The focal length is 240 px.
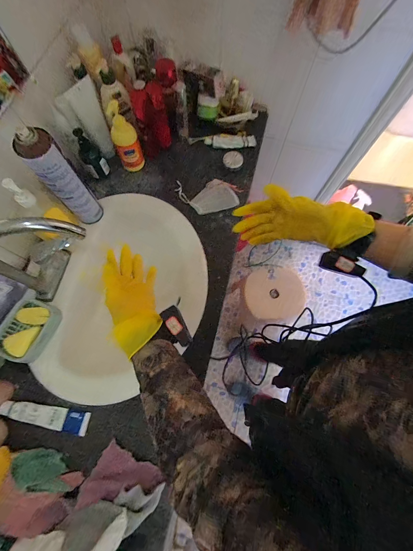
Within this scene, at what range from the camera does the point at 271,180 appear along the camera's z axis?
1.17 metres

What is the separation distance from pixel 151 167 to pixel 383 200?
145.2cm

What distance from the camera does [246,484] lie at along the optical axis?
21.8 cm

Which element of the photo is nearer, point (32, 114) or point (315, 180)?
point (32, 114)

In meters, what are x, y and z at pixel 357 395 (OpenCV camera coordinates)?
(0.146, 0.117, 0.236)

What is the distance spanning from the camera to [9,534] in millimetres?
409

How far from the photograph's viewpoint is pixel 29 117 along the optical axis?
51.0cm

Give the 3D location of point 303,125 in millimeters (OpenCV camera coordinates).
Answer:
(395, -609, 987)

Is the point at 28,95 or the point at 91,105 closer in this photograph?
the point at 28,95

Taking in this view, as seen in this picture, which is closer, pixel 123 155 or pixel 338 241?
pixel 338 241

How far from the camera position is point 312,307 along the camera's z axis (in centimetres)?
128.0

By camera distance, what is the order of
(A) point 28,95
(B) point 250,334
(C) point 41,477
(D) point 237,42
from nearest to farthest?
1. (C) point 41,477
2. (A) point 28,95
3. (D) point 237,42
4. (B) point 250,334

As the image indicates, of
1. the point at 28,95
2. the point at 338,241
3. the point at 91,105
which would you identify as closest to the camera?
the point at 338,241

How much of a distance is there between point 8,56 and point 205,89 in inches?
16.50

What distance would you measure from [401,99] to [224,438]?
0.97 meters

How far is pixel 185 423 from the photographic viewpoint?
0.29 m

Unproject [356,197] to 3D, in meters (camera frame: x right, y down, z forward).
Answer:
(0.705, -0.369, 1.146)

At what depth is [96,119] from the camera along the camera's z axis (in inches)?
23.52

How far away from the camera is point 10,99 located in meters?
0.48

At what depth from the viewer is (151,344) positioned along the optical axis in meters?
0.36

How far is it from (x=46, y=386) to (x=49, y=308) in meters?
0.16

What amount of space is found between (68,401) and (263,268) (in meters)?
1.06

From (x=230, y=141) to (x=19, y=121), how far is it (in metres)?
0.50
